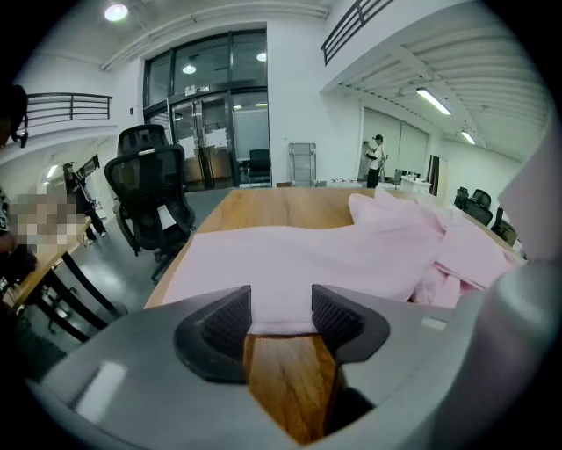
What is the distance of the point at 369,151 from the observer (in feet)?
9.945

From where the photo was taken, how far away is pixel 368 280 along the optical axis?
0.402 feet

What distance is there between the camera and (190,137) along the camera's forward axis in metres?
2.688

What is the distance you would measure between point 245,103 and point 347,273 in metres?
3.944

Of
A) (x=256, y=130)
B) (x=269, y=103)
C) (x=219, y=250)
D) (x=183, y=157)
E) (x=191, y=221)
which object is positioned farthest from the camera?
(x=256, y=130)

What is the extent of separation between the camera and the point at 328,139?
9.216ft

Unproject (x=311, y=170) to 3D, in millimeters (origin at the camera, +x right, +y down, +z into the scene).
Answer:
(776, -1269, 3038)

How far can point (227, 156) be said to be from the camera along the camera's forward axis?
3.097 metres

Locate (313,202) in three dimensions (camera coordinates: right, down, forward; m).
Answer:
(0.085, -0.050, 0.325)

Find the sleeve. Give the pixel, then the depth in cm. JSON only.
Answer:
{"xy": [289, 264], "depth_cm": 14.9}

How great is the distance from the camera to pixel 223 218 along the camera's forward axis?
25.5 centimetres

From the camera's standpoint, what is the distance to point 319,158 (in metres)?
3.017

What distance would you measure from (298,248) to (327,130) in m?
3.579

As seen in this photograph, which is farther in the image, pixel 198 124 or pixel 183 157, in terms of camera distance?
pixel 198 124

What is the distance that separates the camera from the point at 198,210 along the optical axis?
237.0cm

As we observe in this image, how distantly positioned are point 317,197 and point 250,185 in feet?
10.961

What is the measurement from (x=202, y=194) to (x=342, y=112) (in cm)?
412.0

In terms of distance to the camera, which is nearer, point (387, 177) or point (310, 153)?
point (310, 153)
